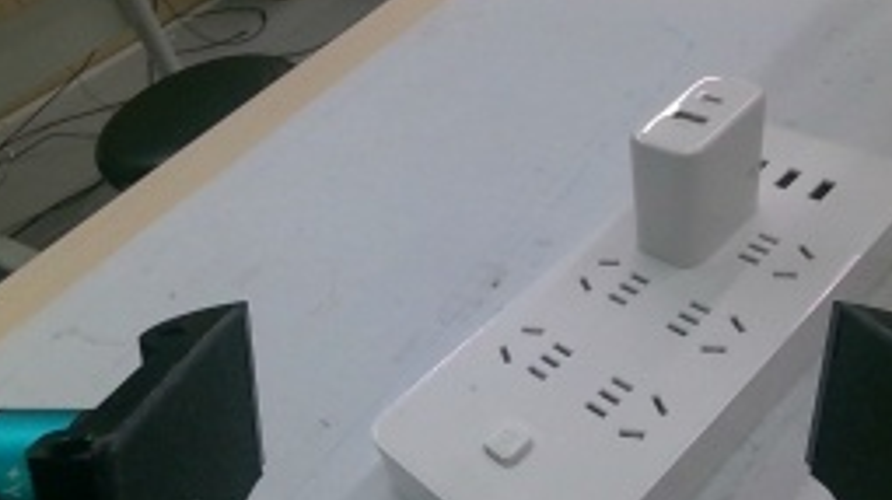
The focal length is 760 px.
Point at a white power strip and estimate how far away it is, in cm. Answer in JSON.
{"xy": [554, 442], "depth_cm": 23.3}
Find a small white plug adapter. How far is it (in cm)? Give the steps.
Position in the image: (697, 148)
Opposite edges: (697, 85), (697, 263)
Size in pixels = 263 − 85 = 178 px
Actual size ≈ 6.1 cm
Depth = focal length × actual size / size in pixels = 760 × 6.1 / 178 = 26.0 cm
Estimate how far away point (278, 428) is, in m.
0.30
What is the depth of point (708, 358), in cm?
24.3
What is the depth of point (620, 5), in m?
0.49
